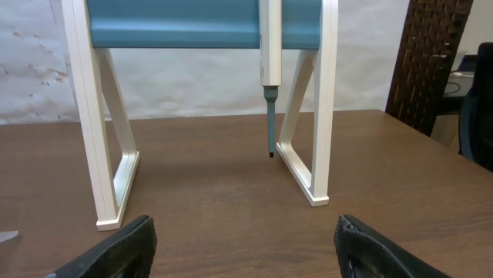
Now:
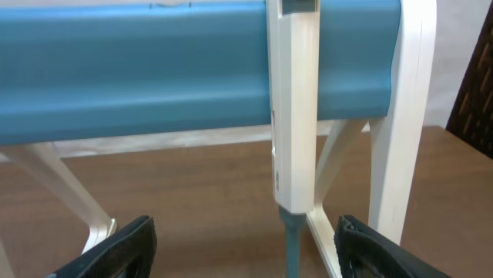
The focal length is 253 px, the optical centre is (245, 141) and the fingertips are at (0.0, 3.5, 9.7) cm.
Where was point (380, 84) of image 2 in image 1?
[314, 31]
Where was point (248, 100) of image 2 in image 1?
[244, 33]
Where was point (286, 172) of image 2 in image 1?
[267, 63]
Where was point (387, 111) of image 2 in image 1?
[318, 47]
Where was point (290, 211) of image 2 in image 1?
[269, 84]
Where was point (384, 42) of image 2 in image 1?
[314, 7]
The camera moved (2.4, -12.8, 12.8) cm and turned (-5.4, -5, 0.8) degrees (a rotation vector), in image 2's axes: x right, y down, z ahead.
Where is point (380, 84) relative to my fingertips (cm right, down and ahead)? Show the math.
Match in image 1: (314, 31)
Lens distortion: small
Without the rotation = (314, 31) rotated by (5.4, 5, -0.8) degrees = (341, -4)
Parallax in y = -4 − 84 = -88 px
Pixels from centre = -4 − 141 = -145 px
Depth = (focal length × move down − pixels from centre × move ahead) ÷ parallax = (253 × (-12.8) − (-145) × 12.8) ÷ (-88) = (-3238.4 − (-1856)) ÷ (-88) = -1382.4 ÷ (-88) = 15.7 cm
Right of the camera = (x − centre x) × depth ÷ focal length = (380 − 245) × 15.7 ÷ 253 = 8.4 cm
Down from the camera = (y − centre y) × depth ÷ focal length = (84 − 141) × 15.7 ÷ 253 = -3.5 cm
From the fingertips = (right, down, depth) − fingertips = (8.4, -3.5, 15.7) − (0.0, 3.5, 9.7) = (8.4, -7.0, 6.0) cm
Would the fingertips close on that exact spot? no
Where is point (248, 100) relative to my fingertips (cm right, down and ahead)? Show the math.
Match in image 1: (244, 33)
Lens distortion: small
Without the rotation = (244, 33) rotated by (5.4, 5, -0.8) degrees = (265, 3)
Parallax in y = 3 − 100 = -97 px
Pixels from centre = 3 − 141 = -138 px
Depth = (focal length × move down − pixels from centre × move ahead) ÷ parallax = (253 × (-12.8) − (-138) × 12.8) ÷ (-97) = (-3238.4 − (-1766.4)) ÷ (-97) = -1472 ÷ (-97) = 15.2 cm
Right of the camera = (x − centre x) × depth ÷ focal length = (248 − 245) × 15.2 ÷ 253 = 0.2 cm
Down from the camera = (y − centre y) × depth ÷ focal length = (100 − 141) × 15.2 ÷ 253 = -2.5 cm
From the fingertips = (right, down, depth) − fingertips = (0.2, -2.5, 15.2) − (0.0, 3.5, 9.7) = (0.2, -6.0, 5.5) cm
Would the fingertips close on that exact spot? no
